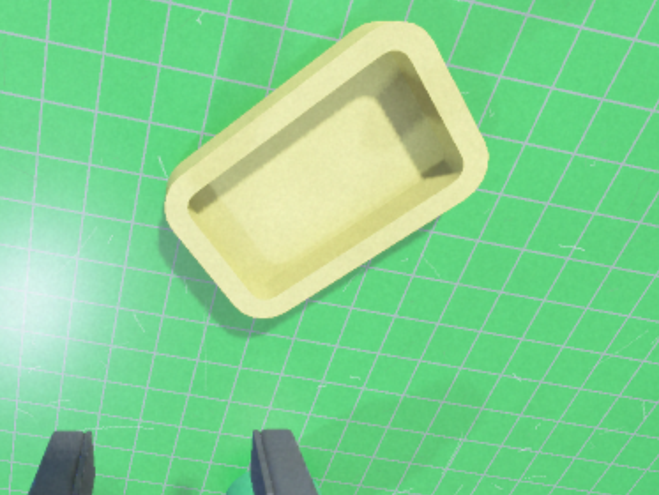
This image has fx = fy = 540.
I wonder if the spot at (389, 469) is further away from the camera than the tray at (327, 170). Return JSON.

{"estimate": true}

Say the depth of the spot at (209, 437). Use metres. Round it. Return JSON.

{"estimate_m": 0.23}

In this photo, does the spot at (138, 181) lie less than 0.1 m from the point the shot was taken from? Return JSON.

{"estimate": false}

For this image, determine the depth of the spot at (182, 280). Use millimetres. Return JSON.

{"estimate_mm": 195}

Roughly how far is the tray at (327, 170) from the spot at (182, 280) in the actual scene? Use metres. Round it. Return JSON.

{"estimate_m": 0.06}

